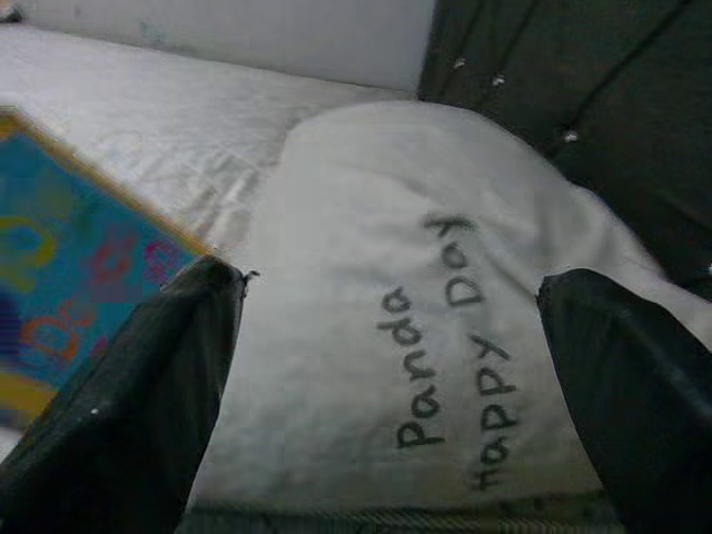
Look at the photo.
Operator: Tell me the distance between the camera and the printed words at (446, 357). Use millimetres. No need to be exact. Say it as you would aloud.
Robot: Two hundred forty-one millimetres
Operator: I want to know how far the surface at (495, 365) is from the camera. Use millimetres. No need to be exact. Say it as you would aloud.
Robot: Two hundred forty-one millimetres
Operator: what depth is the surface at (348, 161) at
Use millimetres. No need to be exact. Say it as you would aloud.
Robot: Three hundred eighty-eight millimetres
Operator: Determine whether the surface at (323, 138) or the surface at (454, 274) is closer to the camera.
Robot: The surface at (454, 274)
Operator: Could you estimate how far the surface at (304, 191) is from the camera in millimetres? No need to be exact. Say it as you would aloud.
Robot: Three hundred sixty-eight millimetres
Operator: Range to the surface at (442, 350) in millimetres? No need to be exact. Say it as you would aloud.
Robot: Two hundred forty-two millimetres
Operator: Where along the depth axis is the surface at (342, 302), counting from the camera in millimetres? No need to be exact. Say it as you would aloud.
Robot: Two hundred sixty millimetres
